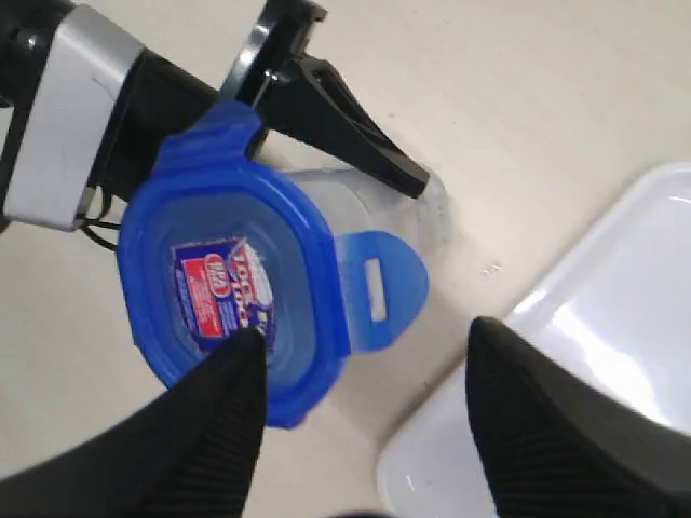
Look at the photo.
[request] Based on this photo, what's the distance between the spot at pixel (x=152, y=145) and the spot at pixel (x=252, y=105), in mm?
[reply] 46 mm.
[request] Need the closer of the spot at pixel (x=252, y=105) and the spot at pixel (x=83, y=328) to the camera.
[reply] The spot at pixel (x=252, y=105).
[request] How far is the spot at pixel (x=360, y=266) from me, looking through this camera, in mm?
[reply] 148 mm.
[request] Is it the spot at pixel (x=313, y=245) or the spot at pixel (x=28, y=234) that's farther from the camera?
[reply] The spot at pixel (x=28, y=234).
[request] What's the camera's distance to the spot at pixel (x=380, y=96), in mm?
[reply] 352 mm.
